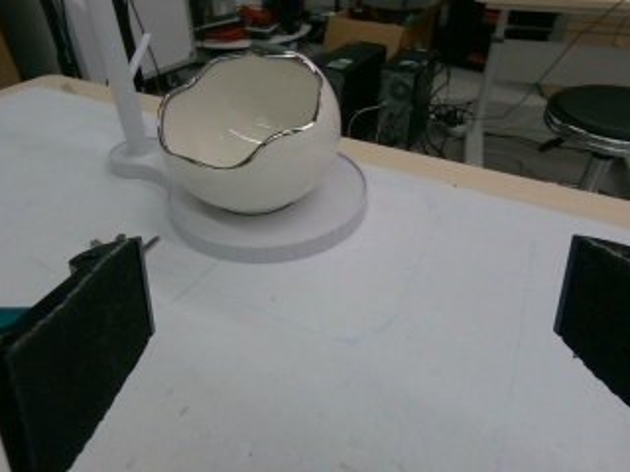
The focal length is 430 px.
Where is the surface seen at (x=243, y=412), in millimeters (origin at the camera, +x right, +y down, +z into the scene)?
(-37, 91, 219)

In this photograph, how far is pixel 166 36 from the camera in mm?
1056

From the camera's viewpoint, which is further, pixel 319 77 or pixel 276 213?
pixel 276 213

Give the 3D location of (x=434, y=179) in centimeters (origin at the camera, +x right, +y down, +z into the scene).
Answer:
(11.7, -5.5, 42.3)

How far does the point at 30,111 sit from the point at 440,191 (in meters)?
0.50

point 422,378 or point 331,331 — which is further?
point 331,331

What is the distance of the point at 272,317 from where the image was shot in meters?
0.27

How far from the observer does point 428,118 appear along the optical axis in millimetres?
2028

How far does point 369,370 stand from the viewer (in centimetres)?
23.9

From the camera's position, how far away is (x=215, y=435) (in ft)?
0.69

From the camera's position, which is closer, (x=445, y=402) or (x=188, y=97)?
(x=445, y=402)

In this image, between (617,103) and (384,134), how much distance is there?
0.90 meters

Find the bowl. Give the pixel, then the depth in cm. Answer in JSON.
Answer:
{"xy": [245, 126], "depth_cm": 36.7}

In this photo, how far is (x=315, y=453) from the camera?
203 millimetres

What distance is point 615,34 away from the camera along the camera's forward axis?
176.7 cm

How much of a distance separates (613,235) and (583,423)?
0.18 meters

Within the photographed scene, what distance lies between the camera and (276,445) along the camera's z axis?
206 millimetres

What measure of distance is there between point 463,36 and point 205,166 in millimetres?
2719

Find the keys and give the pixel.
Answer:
(152, 244)
